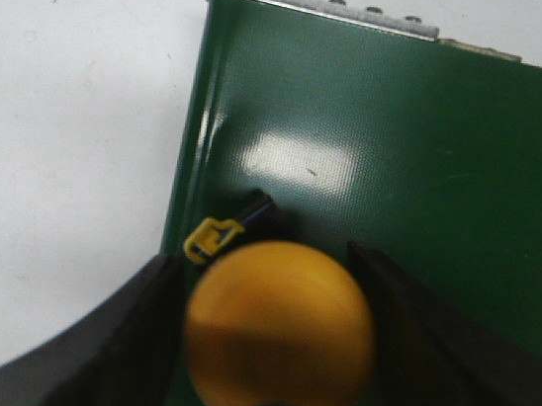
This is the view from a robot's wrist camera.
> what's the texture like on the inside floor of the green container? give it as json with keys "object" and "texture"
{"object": "green container floor", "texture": "fine ribbed or grid-like"}
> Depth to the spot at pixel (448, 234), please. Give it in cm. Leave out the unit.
17.7
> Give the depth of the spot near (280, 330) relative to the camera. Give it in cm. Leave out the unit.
10.4
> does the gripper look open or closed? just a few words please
hard to tell, too blurry
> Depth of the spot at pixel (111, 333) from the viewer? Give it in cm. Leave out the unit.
8.2
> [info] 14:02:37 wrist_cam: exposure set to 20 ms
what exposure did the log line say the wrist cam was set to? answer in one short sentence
the exposure was set to 20 ms.
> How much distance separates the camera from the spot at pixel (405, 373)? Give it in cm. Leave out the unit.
9.3
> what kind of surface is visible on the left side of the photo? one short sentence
it's a plain, pale whitish surface.
